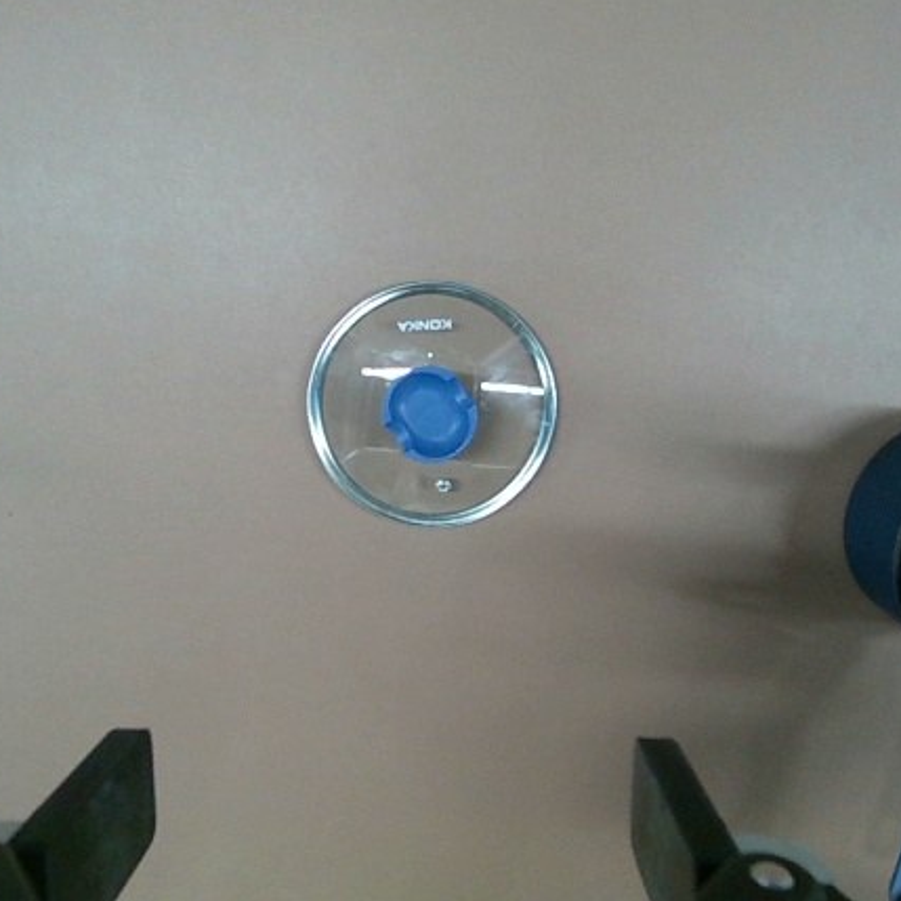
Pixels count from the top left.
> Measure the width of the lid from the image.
173 mm
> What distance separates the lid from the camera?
523 mm
